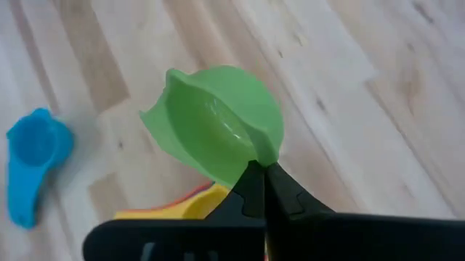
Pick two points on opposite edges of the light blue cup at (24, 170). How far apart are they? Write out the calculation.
True size ≈ 11.3 cm
Endpoints: (8, 205), (51, 116)
Size in pixels = sqrt((51 - 8)^2 + (205 - 116)^2) = 99 px
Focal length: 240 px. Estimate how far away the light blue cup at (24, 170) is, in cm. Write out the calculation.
Distance from the camera = focal length * true size / size in pixels = 240 * 11.3 / 99 = 27.4 cm
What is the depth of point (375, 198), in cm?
23.3
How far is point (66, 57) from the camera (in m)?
0.307
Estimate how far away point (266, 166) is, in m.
0.100
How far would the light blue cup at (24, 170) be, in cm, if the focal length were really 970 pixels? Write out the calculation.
Distance from the camera = focal length * true size / size in pixels = 970 * 11.3 / 99 = 110.7 cm
